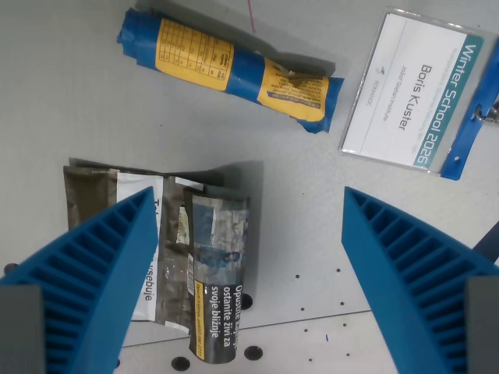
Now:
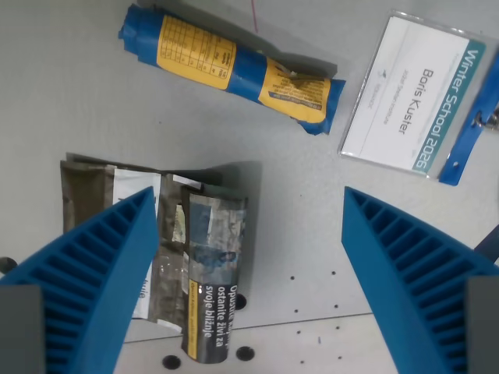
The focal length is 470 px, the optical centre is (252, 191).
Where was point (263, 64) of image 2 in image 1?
[261, 64]
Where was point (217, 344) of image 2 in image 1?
[225, 344]
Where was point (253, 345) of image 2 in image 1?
[261, 344]
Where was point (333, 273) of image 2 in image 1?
[338, 270]
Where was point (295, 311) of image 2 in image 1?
[302, 309]
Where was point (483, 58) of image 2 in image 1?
[481, 52]
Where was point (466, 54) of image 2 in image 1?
[464, 49]
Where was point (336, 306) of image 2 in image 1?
[342, 303]
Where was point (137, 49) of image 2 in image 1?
[136, 53]
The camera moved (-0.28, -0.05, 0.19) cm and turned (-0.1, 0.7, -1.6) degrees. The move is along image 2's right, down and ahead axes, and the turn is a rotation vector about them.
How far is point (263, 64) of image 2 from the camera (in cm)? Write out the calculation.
In image 1: (261, 64)
Lens distortion: small
Without the rotation = (261, 64) rotated by (0.1, -0.7, 1.6) degrees = (259, 63)
Disparity in x = 259 - 263 = -4 px, too small to triangulate
Depth by eye ≈ 30.9 cm
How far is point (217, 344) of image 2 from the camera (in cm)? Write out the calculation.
In image 1: (225, 344)
Lens distortion: small
Without the rotation = (225, 344) rotated by (0.1, -0.7, 1.6) degrees = (215, 342)
Disparity in x = 215 - 217 = -2 px, too small to triangulate
Depth by eye ≈ 38.8 cm
